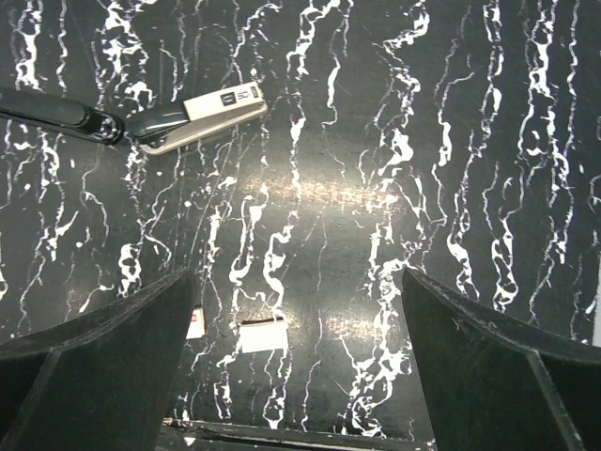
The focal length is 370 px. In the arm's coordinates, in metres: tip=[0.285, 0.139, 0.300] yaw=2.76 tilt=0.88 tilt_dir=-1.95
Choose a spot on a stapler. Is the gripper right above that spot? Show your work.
Stapler: pixel (165, 127)
Going straight down, the gripper lands at: (297, 249)
Gap right in the image: about -0.137 m
Gap up in the image: about 0.126 m
Image right, in the arm's axes = (cos(yaw), sin(yaw)) = (cos(2.76), sin(2.76)) = (-0.928, 0.372)
Image up, in the arm's axes = (-sin(yaw), cos(yaw)) = (-0.372, -0.928)
Move = gap right * image right + gap up * image up = -0.137 * (-0.928, 0.372) + 0.126 * (-0.372, -0.928) = (0.080, -0.168) m
Goal = tip + move = (0.285, 0.139) + (0.080, -0.168) = (0.365, -0.029) m
Length of the move = sqrt(0.080^2 + (-0.168)^2) = 0.186 m
Lined up (within 0.02 m)? 0.186 >= 0.02, so no
